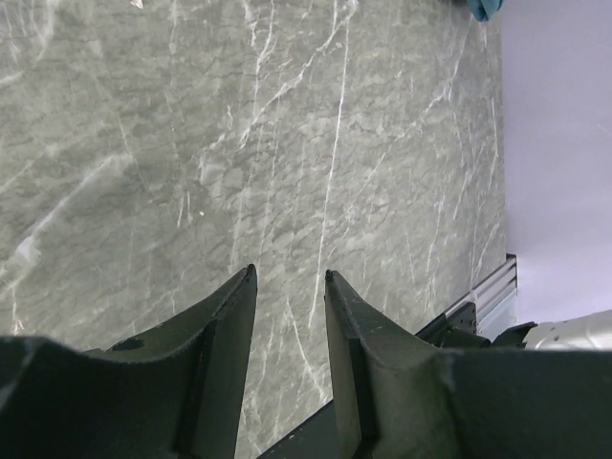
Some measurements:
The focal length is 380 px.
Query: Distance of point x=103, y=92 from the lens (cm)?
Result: 25.5
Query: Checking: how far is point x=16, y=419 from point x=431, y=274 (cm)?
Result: 56.4
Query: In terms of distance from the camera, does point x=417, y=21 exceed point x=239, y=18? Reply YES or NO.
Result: YES
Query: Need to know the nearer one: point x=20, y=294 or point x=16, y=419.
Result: point x=16, y=419
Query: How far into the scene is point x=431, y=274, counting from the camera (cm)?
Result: 55.3
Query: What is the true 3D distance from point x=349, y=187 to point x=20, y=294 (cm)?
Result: 31.0
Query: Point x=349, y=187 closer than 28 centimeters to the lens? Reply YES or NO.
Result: NO
